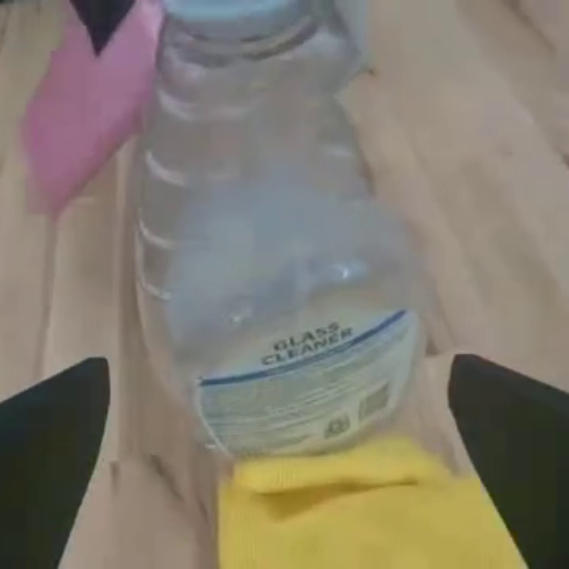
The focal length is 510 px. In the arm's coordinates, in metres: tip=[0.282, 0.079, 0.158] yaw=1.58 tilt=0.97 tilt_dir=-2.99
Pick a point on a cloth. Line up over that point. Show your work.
Cloth: pixel (356, 514)
Going straight down, the gripper lands at: (318, 510)
Gap right in the image ≈ 0.016 m
Gap up in the image ≈ -0.002 m
Image right, in the arm's axes = (cos(yaw), sin(yaw)) = (cos(1.58), sin(1.58)) = (-0.009, 1.000)
Image up, in the arm's axes = (-sin(yaw), cos(yaw)) = (-1.000, -0.009)
Move = gap right · image right + gap up · image up = 0.016 · (-0.009, 1.000) + (-0.002) · (-1.000, -0.009) = (0.002, 0.016) m
Target = tip + move = (0.282, 0.079) + (0.002, 0.016) = (0.284, 0.095) m
Length of the move = √(0.002² + 0.016²) = 0.016 m
Lined up already (within 0.02 m)? 0.016 < 0.02, so yes
